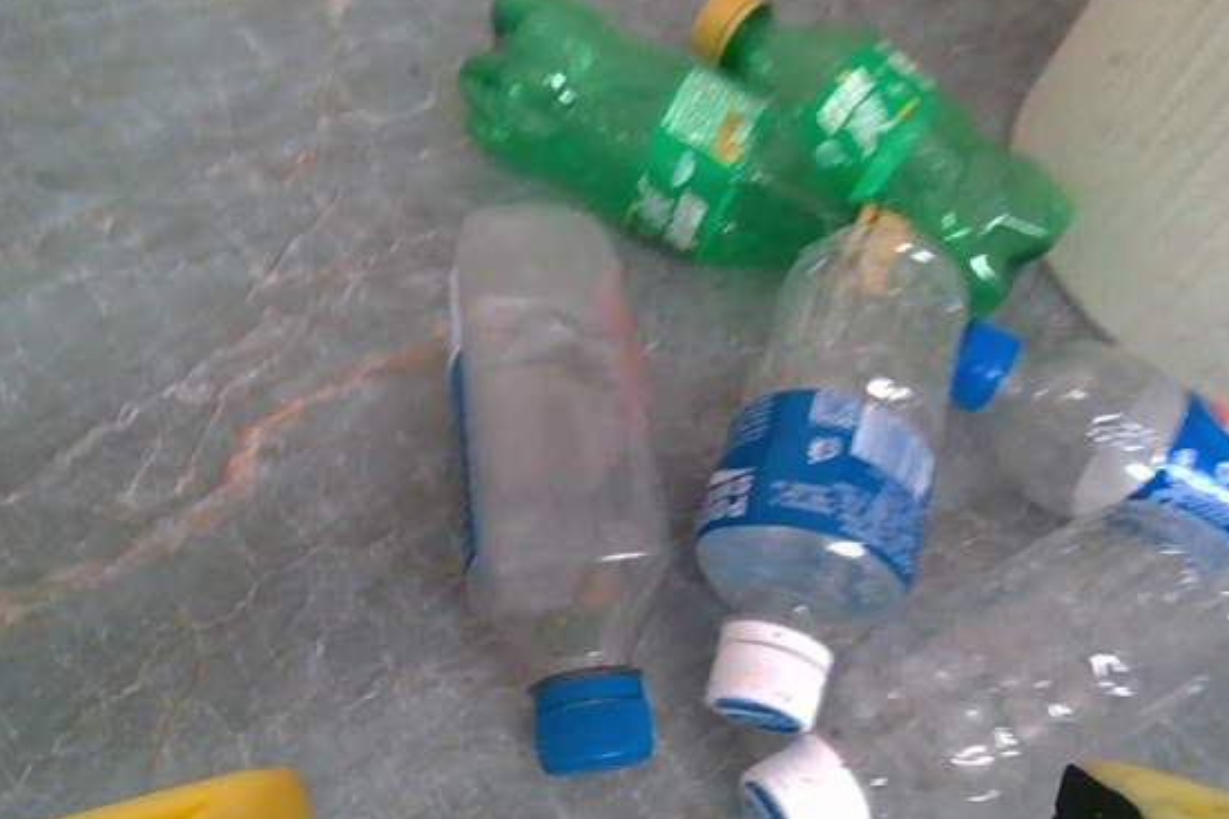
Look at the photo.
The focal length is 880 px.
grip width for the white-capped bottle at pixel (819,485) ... 5.9 centimetres.
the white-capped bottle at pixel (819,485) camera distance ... 23.5 centimetres.
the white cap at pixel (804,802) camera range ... 21.9 centimetres.
